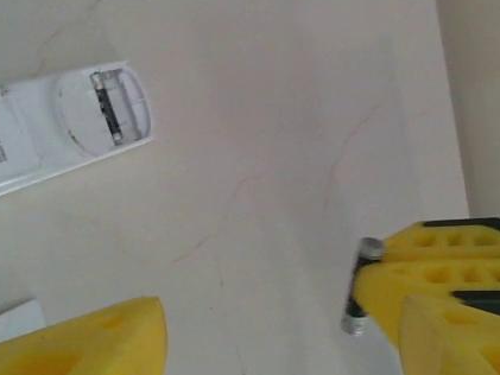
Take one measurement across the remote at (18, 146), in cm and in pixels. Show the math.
Actual span ≈ 5.2 cm
Opposite edges: (6, 86), (26, 185)
Apparent span = √((26 - 6)² + (185 - 86)²) = 101 px
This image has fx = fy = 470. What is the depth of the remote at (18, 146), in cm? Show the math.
Depth = focal length · actual span / apparent span = 470 · 5.2 / 101 = 24.2 cm
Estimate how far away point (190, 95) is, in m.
0.343
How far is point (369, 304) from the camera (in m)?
0.180
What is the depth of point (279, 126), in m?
0.406
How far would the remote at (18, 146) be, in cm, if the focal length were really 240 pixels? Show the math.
Depth = focal length · actual span / apparent span = 240 · 5.2 / 101 = 12.4 cm
